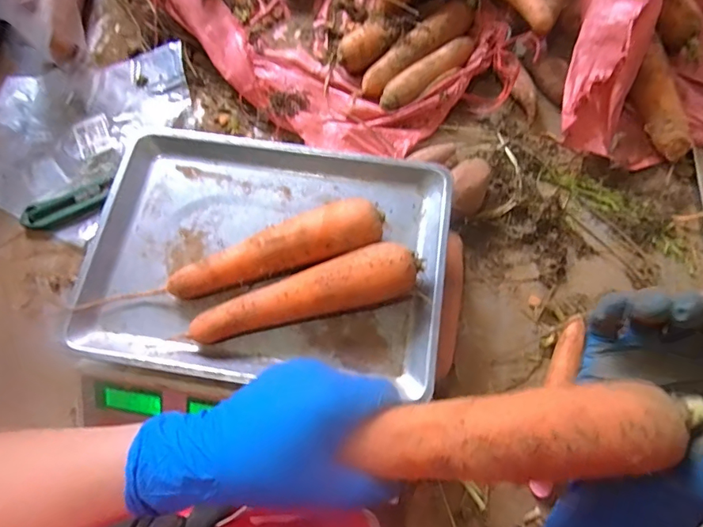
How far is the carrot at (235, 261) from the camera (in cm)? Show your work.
Edges: (75, 310), (373, 203)
True size ≈ 29.3 cm
Apparent size = √((373 - 75)² + (310 - 203)²) = 317 px
Focal length ≈ 480 px
Distance from the camera = focal length · true size / apparent size = 480 · 29.3 / 317 = 44.4 cm
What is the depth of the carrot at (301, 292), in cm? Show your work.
Edges: (186, 333), (418, 262)
True size ≈ 21.9 cm
Apparent size = √((418 - 186)² + (333 - 262)²) = 243 px
Distance from the camera = focal length · true size / apparent size = 480 · 21.9 / 243 = 43.3 cm
